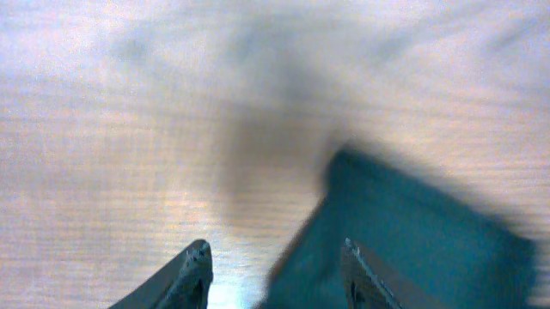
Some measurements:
Query: From the camera, how far is the dark fabric @ (451,249)?
Result: Roughly 18.3 cm.
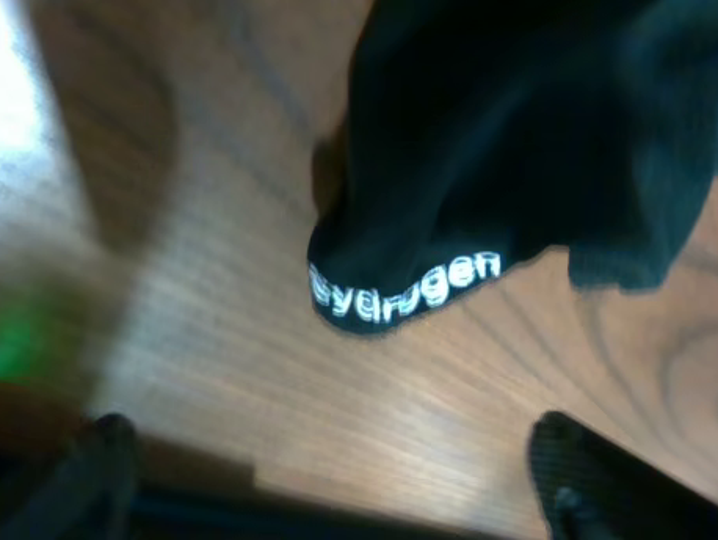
Query: From the camera, how far is the fabric @ (562,94)?
Result: Roughly 12.6 cm.
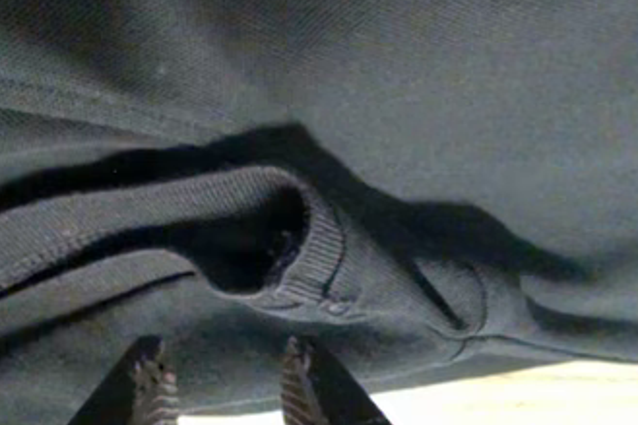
Query: From the camera, how far is the fabric @ (231,72)?
Result: Roughly 12.6 cm.
